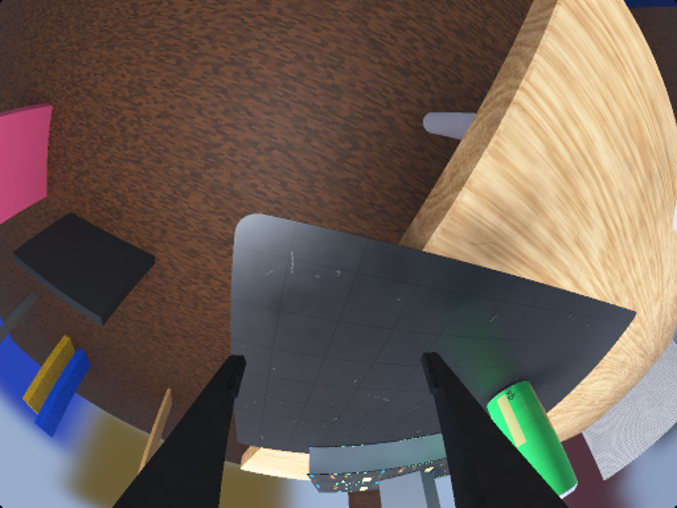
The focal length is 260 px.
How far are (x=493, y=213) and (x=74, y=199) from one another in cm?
183.4

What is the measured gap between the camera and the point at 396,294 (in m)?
0.132

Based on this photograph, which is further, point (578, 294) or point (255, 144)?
point (255, 144)

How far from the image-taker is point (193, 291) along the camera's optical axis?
127.8 cm

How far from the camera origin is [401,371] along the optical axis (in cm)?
16.7

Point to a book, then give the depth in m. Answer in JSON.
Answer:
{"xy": [374, 462], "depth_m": 0.221}

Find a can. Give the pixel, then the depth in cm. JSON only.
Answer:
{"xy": [533, 434], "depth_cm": 14.5}

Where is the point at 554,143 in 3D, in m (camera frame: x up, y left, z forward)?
(0.056, -0.110, 0.093)

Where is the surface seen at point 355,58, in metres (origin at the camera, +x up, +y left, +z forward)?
(0.731, -0.062, 0.792)

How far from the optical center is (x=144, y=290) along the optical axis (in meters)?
1.266

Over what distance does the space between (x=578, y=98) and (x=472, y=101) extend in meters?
1.061

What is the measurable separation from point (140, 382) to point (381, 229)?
2585mm

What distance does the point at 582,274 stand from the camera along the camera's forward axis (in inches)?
5.40

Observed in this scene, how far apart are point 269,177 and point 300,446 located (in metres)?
0.967

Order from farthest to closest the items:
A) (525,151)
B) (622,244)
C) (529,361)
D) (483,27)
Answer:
(483,27) > (529,361) > (622,244) > (525,151)

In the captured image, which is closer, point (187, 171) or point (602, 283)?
point (602, 283)

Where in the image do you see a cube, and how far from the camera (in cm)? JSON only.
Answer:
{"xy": [409, 491], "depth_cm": 21.1}

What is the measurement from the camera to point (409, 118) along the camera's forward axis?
914mm

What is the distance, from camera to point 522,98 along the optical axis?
0.273 ft

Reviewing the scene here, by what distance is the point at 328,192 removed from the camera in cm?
105.7
